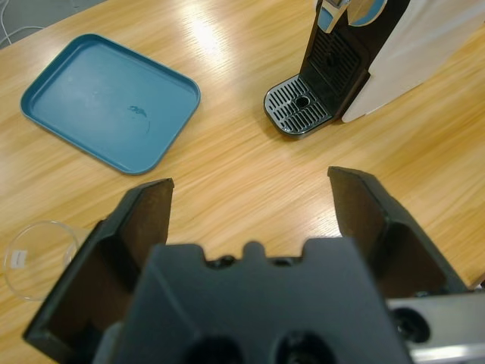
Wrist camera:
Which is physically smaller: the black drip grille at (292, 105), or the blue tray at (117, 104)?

black drip grille

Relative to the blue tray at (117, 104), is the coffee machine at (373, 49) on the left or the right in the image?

right

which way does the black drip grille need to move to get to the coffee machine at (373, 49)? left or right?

right

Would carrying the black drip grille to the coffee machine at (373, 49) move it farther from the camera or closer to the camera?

closer

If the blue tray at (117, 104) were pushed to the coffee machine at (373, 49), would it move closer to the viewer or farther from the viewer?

closer

